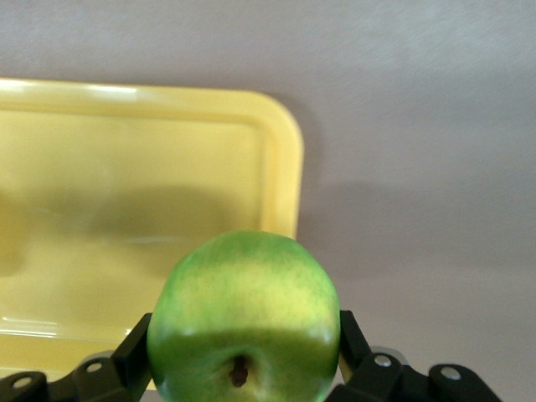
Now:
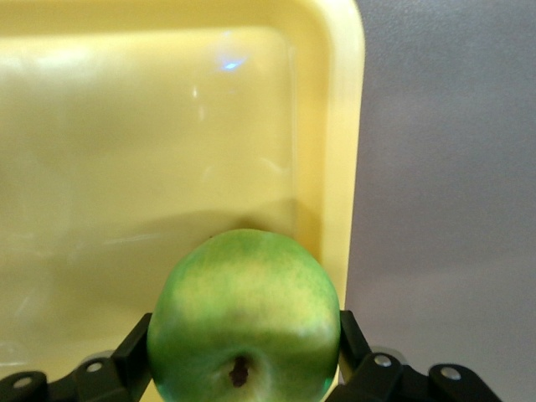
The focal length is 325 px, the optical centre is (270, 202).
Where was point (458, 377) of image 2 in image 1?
on the gripper
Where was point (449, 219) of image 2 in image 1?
[372, 261]
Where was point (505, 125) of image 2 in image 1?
[410, 201]
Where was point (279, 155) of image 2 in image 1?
[251, 202]
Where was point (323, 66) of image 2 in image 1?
[275, 157]
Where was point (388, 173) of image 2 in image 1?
[326, 223]
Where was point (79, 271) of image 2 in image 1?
[111, 261]
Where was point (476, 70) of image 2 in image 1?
[387, 164]
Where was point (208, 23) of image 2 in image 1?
[212, 120]
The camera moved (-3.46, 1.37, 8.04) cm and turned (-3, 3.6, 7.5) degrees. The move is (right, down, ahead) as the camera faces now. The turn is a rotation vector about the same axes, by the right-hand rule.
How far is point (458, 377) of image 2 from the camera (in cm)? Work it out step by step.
In image 1: it moves with the camera, so can't triangulate
Depth ≈ 9.5 cm
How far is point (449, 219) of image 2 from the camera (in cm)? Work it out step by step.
In image 1: (372, 261)
Lens distortion: small
Corrected for the turn = (372, 261) rotated by (3, -3.6, -7.5) degrees = (355, 231)
Disparity in x = 355 - 449 = -94 px
Pixels from centre = 355 - 270 = 85 px
Depth = (focal length × move right - pixels from centre × move ahead) / disparity = (325 × (-3.46) - 85 × 8.04) / (-94) = (-1124.5 - 683.4) / (-94) = -1807.9 / (-94) = 19.2 cm
